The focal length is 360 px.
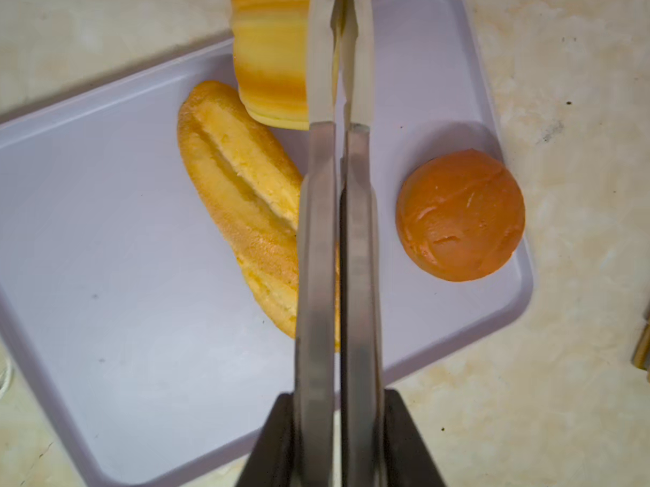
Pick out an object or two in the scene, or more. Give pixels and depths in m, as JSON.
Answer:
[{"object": "fluted cake", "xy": [271, 26], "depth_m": 0.161}]

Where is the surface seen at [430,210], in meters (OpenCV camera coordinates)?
(0.072, -0.022, 0.242)

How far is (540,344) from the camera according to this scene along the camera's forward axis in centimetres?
32.9

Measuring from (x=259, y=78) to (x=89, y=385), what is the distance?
24.4 cm

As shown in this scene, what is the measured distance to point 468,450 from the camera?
340mm

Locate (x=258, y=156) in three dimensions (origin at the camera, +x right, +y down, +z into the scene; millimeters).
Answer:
(-39, -49, 211)

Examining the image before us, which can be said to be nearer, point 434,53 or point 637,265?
point 434,53

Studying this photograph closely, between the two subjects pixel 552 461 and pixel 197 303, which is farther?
pixel 552 461

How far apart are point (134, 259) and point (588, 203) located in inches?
14.62

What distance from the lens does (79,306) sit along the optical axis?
0.859 feet

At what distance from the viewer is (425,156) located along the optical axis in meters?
0.276

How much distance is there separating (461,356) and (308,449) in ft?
0.908

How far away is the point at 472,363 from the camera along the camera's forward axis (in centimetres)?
32.3

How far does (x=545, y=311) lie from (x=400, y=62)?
24.0 centimetres

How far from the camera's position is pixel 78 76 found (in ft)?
0.764

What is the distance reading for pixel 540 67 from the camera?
276 millimetres

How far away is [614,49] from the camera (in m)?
0.281

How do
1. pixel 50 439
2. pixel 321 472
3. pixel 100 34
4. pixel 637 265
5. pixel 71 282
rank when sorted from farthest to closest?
pixel 637 265
pixel 50 439
pixel 71 282
pixel 100 34
pixel 321 472
